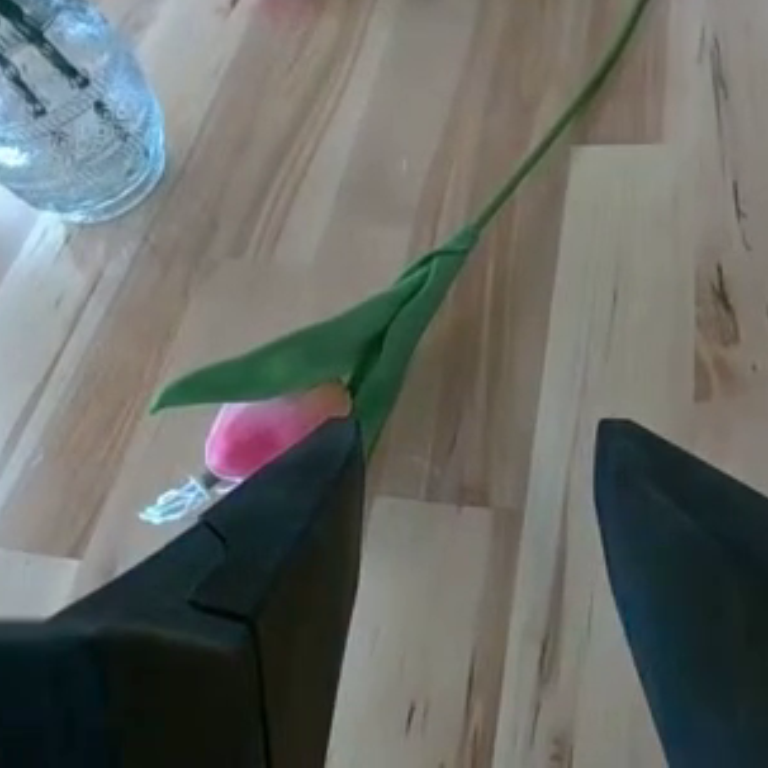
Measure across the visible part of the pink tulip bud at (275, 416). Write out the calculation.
Physical span ~ 4.0 cm
Endpoints: (206, 461), (328, 383)
Apparent span = sqrt((328 - 206)**2 + (461 - 383)**2) = 145 px
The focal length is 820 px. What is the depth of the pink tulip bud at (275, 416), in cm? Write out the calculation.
Depth = focal length * physical span / apparent span = 820 * 4.0 / 145 = 22.6 cm
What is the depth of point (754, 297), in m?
0.252
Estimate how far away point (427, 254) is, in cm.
26.9
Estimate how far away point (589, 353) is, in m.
0.254
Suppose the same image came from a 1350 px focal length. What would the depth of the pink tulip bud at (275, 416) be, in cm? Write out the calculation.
Depth = focal length * physical span / apparent span = 1350 * 4.0 / 145 = 37.2 cm
